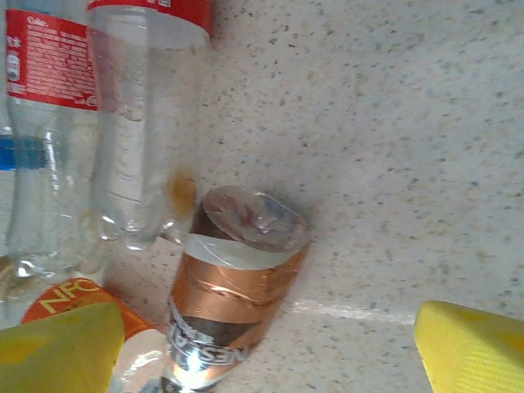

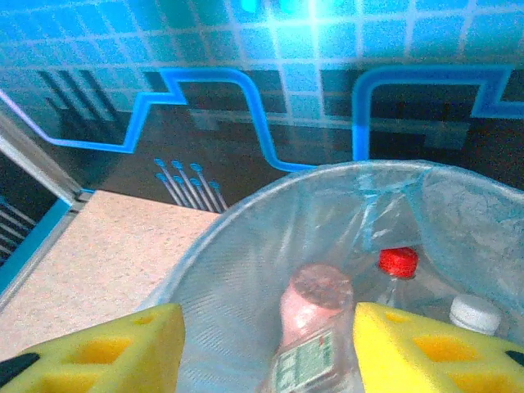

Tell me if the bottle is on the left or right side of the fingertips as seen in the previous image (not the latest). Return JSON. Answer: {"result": "left"}
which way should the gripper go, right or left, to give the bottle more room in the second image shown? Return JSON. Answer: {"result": "left"}
